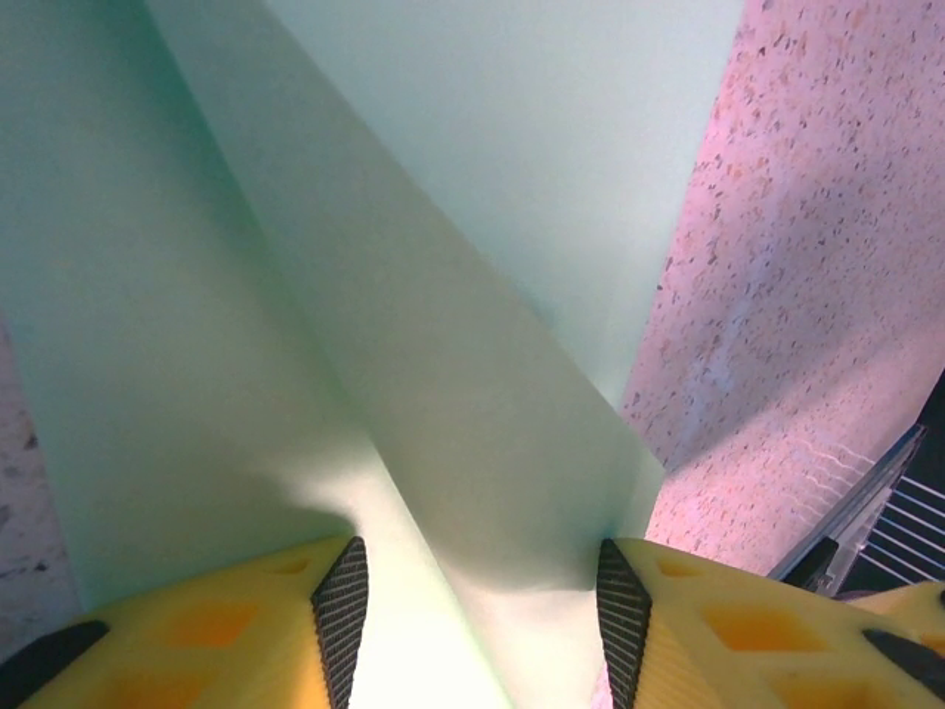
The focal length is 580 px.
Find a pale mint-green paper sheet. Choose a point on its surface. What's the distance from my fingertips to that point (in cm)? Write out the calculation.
Where the fingertips would meet: at (480, 564), depth ≈ 9.3 cm
Pale mint-green paper sheet: at (174, 324), depth ≈ 6.0 cm
Ahead = object depth - fingertip depth = 6.0 - 9.3 = -3.3 cm
Right of the fingertips ≈ -3.3 cm
Down from the fingertips ≈ -3.7 cm
Total distance = √(ahead² + right² + down²) = √((-3.3)² + (-3.3)² + (-3.7)²) = 6.0 cm
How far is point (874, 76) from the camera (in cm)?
14.7
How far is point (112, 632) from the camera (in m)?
0.06
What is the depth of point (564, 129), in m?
0.08
